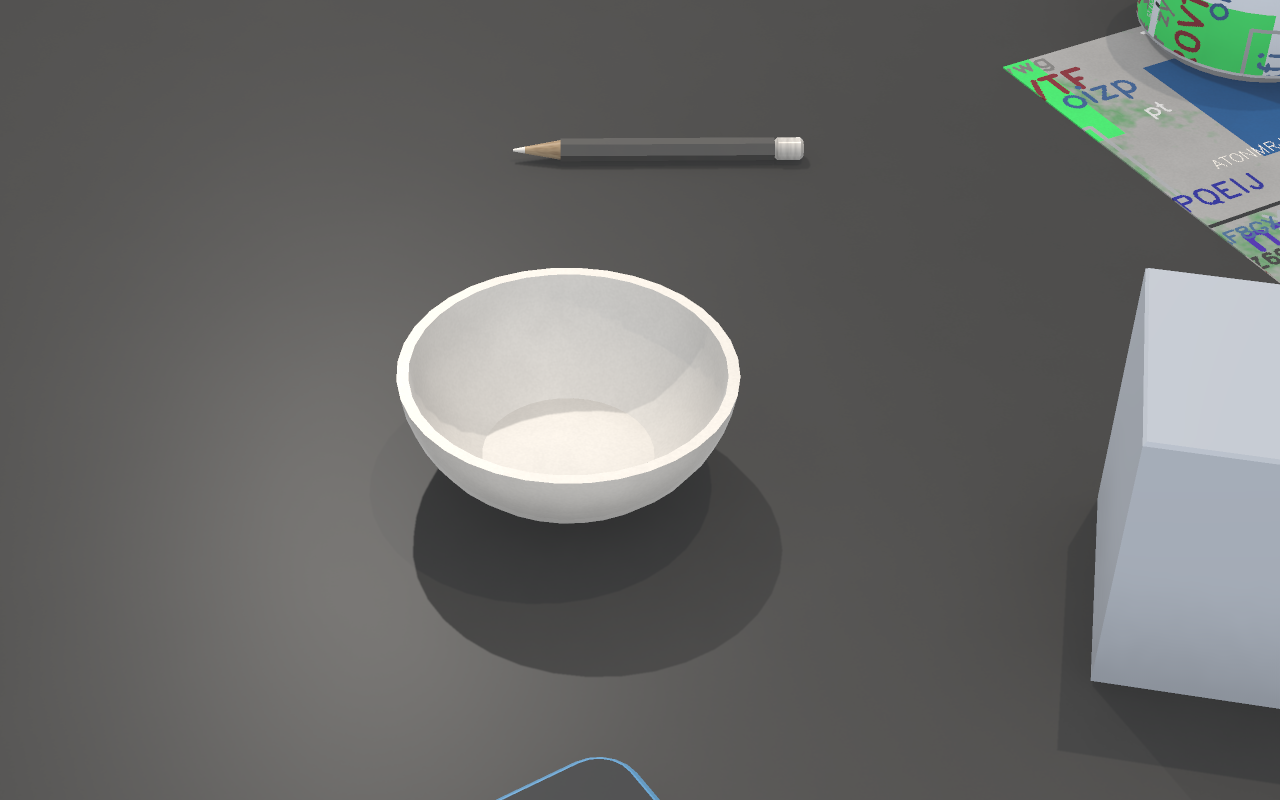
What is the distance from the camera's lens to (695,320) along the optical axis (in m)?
0.583

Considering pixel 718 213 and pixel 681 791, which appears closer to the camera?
pixel 681 791

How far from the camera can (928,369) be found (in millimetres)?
618

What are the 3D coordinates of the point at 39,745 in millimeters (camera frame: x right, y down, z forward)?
(-136, 78, 505)

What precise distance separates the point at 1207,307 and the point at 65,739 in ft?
0.922

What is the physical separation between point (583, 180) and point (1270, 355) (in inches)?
9.80

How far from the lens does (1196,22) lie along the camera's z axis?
0.731 m

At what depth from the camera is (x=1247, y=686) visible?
0.519 metres

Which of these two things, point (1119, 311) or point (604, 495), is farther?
point (1119, 311)

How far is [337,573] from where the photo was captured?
0.550m

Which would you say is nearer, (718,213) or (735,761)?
(735,761)

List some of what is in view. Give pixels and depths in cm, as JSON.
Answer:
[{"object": "bowl", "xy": [568, 391], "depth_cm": 59.9}]

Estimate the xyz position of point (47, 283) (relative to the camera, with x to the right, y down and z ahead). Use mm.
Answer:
(-170, -33, 639)

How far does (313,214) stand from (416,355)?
11.5 cm

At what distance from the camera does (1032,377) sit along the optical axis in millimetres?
616

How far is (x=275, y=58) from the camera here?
0.737 meters

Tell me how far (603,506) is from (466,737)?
0.220 ft

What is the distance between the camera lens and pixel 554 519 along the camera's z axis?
0.546 meters
